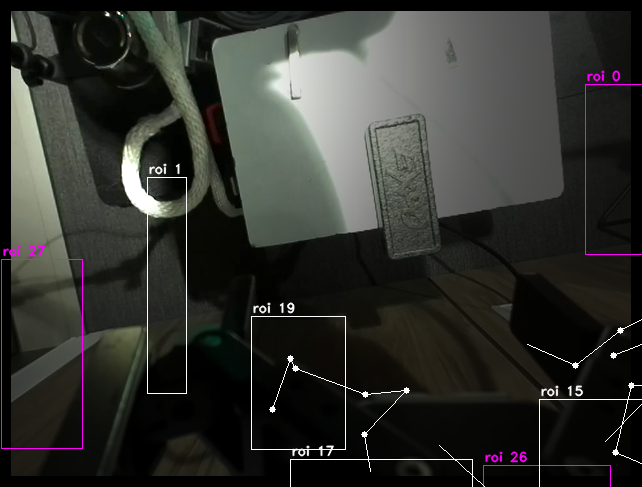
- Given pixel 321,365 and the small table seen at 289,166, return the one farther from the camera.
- Looks like pixel 321,365.
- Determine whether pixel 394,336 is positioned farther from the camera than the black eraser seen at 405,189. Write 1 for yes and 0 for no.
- 1
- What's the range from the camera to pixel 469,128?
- About 438 mm.
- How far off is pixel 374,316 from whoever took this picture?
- I'd say 1086 mm.
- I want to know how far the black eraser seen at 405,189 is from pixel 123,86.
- Around 302 mm.
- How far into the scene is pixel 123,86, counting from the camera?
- The camera is 474 mm from pixel 123,86.
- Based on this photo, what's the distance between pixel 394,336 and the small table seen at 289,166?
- It's about 588 mm.
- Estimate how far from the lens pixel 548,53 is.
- The camera is 427 mm from pixel 548,53.
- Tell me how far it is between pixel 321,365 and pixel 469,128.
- They're about 550 mm apart.
